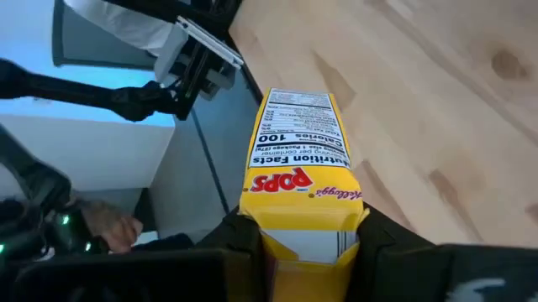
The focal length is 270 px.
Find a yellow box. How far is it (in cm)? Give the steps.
Location: (301, 196)
Edges: (244, 191), (362, 203)
Apparent size = sqrt((362 - 244)^2 + (203 - 191)^2) = 119 px
True size: about 3.4 cm
Depth = focal length * true size / apparent size = 270 * 3.4 / 119 = 7.7 cm
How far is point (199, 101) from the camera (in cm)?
260.8
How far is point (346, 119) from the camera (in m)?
0.36
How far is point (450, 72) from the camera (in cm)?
26.6
